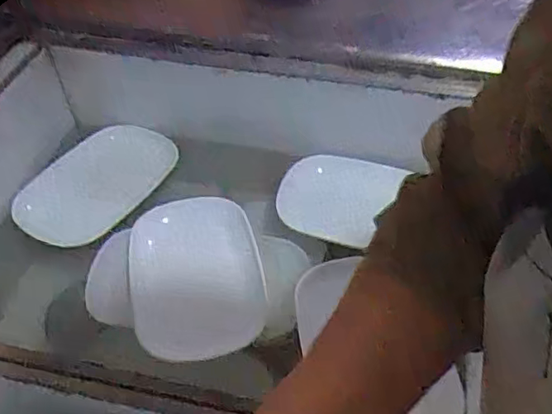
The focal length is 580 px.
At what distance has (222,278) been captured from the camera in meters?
0.605

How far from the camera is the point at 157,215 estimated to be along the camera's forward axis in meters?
0.619

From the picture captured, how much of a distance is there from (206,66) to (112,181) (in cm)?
18.3

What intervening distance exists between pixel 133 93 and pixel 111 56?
0.182ft

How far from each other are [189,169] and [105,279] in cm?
22.7

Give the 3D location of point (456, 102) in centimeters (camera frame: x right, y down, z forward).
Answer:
(19.8, -11.5, 62.9)

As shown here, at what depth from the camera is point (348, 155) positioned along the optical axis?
2.307ft

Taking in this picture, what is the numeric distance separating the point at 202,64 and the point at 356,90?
6.89 inches

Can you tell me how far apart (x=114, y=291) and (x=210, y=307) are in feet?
0.317

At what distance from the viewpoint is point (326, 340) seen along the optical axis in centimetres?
28.8

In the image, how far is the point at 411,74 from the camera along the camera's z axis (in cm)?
63.3

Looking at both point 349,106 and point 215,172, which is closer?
point 349,106

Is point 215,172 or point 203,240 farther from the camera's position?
point 215,172

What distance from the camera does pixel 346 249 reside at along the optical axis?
626 millimetres

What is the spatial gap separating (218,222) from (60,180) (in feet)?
0.658

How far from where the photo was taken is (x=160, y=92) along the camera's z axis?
27.54 inches

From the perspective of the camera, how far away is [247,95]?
67.3 centimetres

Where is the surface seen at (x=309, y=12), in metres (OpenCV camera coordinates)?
(0.049, -0.282, 0.834)

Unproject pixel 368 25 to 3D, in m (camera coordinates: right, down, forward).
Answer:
(0.148, -0.293, 0.925)

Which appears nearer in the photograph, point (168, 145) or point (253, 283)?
point (253, 283)

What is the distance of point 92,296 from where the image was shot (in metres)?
0.569
